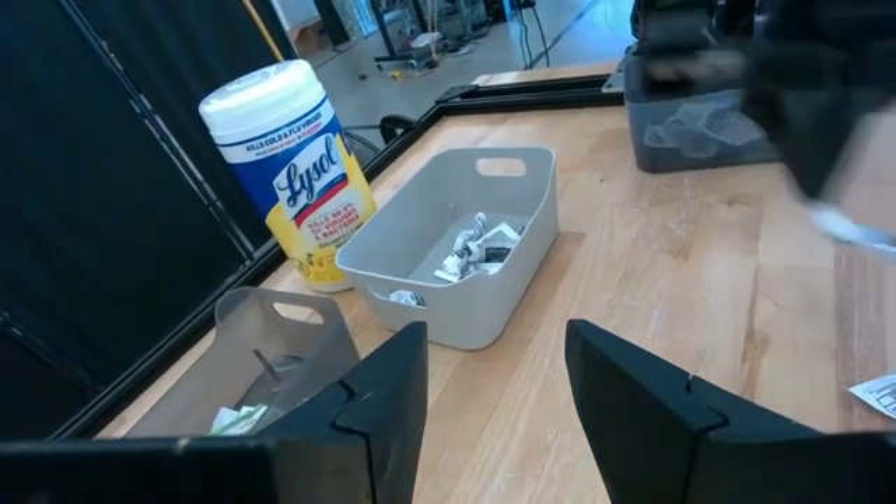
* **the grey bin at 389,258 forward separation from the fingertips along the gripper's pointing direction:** 31.4cm.
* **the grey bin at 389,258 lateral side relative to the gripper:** Left.
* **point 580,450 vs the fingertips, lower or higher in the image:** Lower.
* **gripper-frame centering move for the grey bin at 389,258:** Left 7.1cm, down 9.5cm.
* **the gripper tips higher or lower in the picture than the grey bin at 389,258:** Lower.
